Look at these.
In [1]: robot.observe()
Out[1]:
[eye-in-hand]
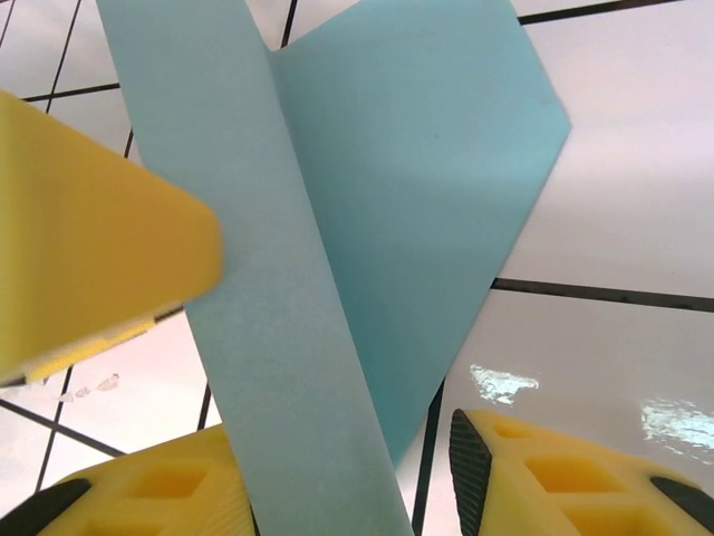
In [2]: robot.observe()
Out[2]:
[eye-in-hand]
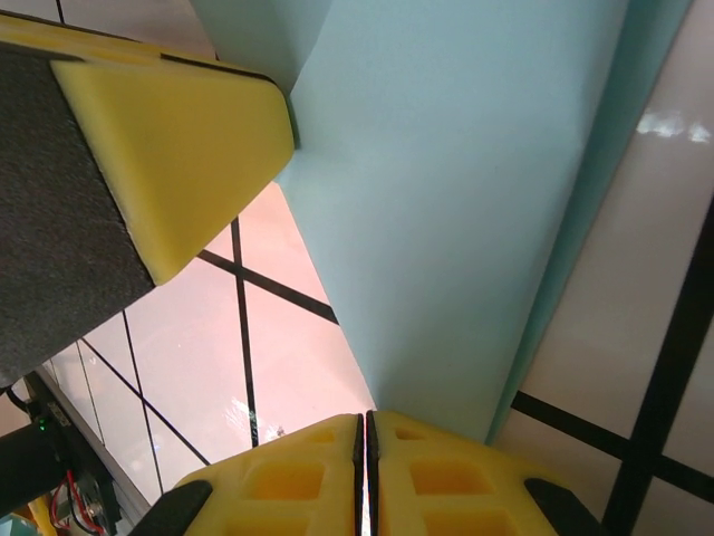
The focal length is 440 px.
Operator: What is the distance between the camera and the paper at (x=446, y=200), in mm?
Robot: 73 millimetres
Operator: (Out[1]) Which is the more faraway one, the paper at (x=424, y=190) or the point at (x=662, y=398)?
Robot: the paper at (x=424, y=190)
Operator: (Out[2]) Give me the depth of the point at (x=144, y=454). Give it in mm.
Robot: 255 millimetres
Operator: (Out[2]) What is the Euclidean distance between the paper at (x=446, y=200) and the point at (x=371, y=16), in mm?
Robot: 32 millimetres
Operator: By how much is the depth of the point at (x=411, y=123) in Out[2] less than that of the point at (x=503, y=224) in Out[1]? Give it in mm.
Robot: 77 millimetres
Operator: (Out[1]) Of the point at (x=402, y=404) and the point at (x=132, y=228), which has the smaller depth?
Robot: the point at (x=132, y=228)
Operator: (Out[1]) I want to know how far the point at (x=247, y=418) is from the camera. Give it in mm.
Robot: 65 millimetres
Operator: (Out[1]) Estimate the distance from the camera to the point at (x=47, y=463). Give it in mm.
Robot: 228 millimetres
